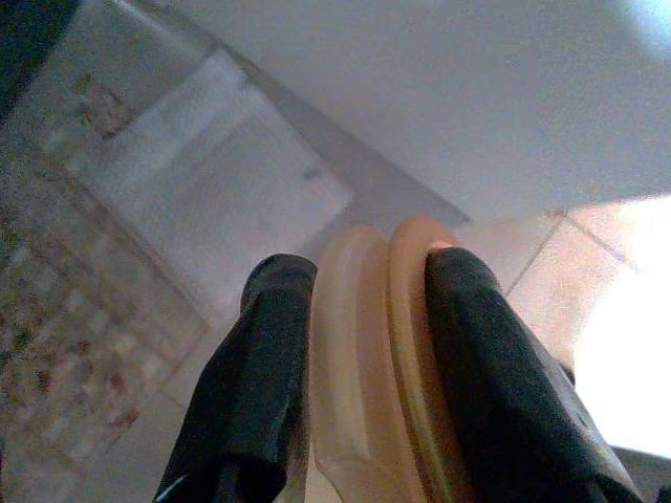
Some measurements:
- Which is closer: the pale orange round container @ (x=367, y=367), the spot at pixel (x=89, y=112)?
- the pale orange round container @ (x=367, y=367)
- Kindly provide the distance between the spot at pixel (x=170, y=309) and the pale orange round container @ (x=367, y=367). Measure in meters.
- 0.641 m
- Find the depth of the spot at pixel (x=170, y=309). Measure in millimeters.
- 644 mm
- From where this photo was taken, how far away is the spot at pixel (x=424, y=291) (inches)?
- 3.2 in
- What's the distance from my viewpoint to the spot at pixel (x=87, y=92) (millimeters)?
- 632 mm
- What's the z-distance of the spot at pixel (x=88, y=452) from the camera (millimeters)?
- 649 mm
